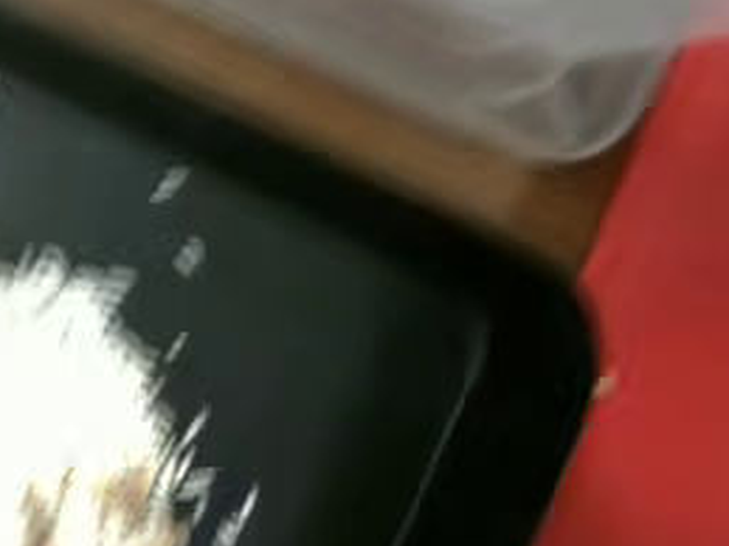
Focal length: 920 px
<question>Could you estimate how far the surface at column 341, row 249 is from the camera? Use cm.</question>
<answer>22.6 cm</answer>
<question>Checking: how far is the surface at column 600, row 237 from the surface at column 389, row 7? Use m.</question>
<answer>0.082 m</answer>
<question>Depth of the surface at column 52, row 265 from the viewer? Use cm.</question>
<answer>20.6 cm</answer>
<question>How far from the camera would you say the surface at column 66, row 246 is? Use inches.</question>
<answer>8.1 in</answer>
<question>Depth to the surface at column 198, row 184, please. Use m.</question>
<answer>0.215 m</answer>
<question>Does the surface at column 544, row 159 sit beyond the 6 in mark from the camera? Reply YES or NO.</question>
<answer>YES</answer>
